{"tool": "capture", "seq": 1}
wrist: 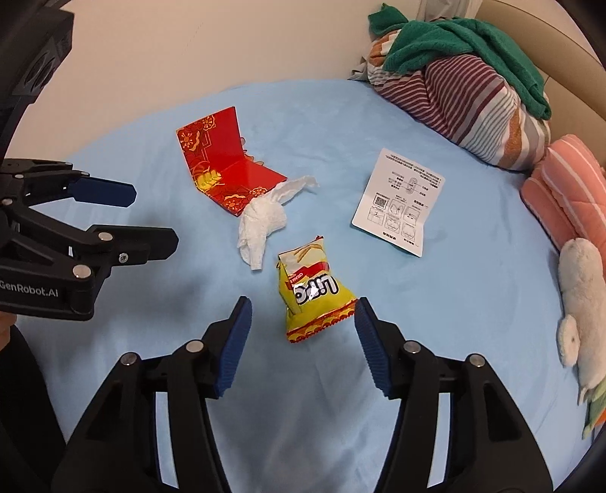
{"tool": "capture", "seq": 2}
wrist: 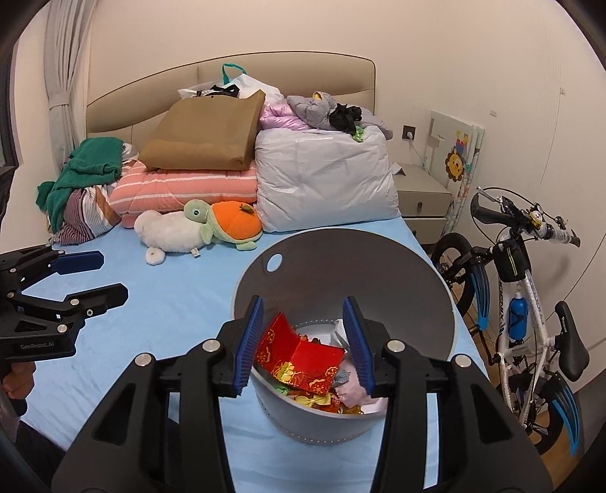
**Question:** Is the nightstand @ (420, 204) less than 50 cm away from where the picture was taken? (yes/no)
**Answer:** no

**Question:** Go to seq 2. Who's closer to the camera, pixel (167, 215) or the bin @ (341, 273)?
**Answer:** the bin @ (341, 273)

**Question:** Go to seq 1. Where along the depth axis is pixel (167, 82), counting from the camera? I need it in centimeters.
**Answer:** 43.2 cm

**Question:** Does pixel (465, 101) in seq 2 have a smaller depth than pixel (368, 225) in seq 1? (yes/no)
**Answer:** no

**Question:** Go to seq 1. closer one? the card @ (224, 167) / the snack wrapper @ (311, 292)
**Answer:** the snack wrapper

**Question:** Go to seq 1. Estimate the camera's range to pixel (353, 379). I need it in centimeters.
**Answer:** 16.3 cm

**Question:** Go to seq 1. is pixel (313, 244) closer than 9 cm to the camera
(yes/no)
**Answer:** no

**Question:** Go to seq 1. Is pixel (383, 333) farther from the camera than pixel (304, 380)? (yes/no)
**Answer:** no

